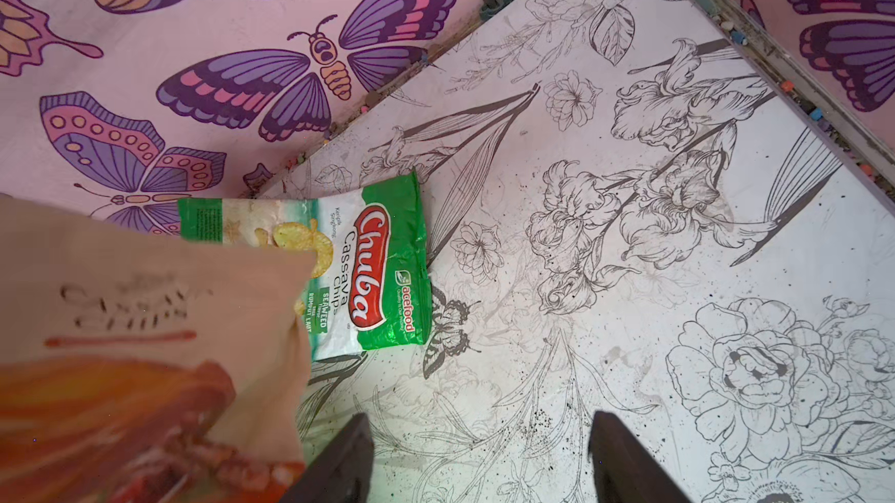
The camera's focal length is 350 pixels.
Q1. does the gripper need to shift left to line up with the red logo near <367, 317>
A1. yes

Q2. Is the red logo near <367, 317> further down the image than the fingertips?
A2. no

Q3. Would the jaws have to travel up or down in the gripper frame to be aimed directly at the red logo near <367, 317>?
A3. down

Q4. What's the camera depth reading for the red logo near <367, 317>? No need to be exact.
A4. 371 mm

